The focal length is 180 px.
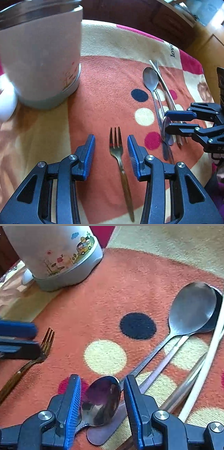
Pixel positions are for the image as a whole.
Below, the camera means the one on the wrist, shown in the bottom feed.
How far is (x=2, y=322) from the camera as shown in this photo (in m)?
0.17

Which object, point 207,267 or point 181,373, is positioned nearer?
point 181,373

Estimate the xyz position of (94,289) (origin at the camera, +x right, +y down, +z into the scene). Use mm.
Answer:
(-20, -56, 208)

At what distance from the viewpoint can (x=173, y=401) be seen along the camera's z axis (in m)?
0.12

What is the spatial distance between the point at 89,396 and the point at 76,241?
16.9 centimetres

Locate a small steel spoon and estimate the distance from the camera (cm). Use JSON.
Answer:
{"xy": [103, 400], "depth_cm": 11.6}

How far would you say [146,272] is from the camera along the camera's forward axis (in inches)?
7.54

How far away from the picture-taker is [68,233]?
17.8 cm

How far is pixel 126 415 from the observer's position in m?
0.13

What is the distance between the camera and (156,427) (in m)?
0.08

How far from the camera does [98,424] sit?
4.79 inches

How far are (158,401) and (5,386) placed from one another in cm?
15.7

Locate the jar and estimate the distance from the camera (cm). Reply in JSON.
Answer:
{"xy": [52, 241], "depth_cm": 17.5}

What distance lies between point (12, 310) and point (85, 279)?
0.12 metres

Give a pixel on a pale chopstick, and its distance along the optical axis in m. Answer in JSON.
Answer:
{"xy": [216, 337], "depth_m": 0.118}

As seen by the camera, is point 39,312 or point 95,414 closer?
point 95,414

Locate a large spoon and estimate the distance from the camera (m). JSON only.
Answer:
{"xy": [192, 307], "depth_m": 0.143}

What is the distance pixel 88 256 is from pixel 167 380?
0.556 feet

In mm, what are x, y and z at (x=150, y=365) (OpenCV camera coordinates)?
(30, 21, 141)

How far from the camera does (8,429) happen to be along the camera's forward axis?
0.07 m

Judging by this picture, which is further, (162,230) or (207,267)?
(162,230)
